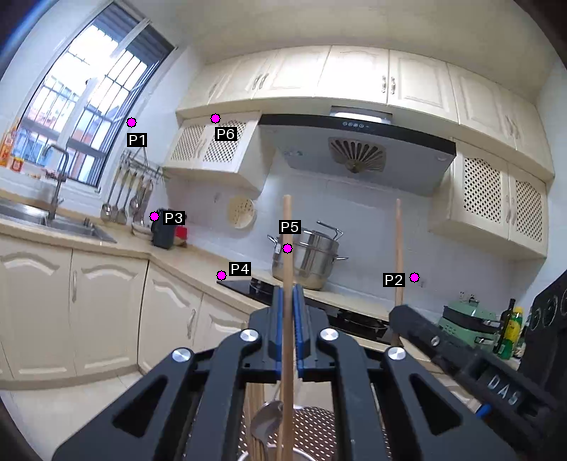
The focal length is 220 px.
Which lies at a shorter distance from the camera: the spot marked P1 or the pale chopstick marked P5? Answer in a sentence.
Out of the spot marked P1 and the pale chopstick marked P5, closest to the camera is the pale chopstick marked P5.
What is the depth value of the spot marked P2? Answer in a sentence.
The image puts the spot marked P2 at a depth of 101.7 centimetres.
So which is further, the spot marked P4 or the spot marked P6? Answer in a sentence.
Of the pair the spot marked P4 and the spot marked P6, the one farther out is the spot marked P6.
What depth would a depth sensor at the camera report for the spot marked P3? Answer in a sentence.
From the viewpoint of this photo, the spot marked P3 is 110.8 centimetres away.
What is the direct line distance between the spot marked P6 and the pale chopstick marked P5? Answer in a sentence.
Going straight from the spot marked P6 to the pale chopstick marked P5 covers 149.2 centimetres.
